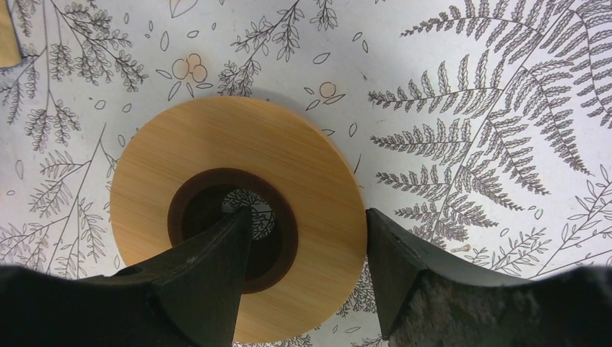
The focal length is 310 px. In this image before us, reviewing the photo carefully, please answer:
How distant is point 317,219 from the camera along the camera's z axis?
0.434 feet

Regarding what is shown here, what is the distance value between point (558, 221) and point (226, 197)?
16.1cm

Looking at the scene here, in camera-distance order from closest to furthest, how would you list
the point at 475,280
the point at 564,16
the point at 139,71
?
the point at 475,280 < the point at 564,16 < the point at 139,71

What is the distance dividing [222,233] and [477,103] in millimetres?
119

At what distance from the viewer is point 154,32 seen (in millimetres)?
147

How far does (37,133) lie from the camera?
170 mm

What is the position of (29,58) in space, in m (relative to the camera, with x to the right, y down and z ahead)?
(-0.144, -0.061, 0.159)

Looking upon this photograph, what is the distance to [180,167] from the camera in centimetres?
13.4

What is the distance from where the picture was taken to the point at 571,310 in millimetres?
35

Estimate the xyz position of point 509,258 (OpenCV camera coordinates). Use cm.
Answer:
(9.8, 4.0, 15.1)

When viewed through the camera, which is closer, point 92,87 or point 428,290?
point 428,290

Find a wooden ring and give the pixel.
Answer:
[317,166]

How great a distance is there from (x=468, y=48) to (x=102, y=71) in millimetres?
173

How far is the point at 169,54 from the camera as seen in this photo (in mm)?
149

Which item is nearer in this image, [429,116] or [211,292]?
[211,292]

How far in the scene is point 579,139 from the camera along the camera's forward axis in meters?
0.133

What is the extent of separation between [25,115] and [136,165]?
0.291 ft

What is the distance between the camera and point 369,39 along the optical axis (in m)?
0.135
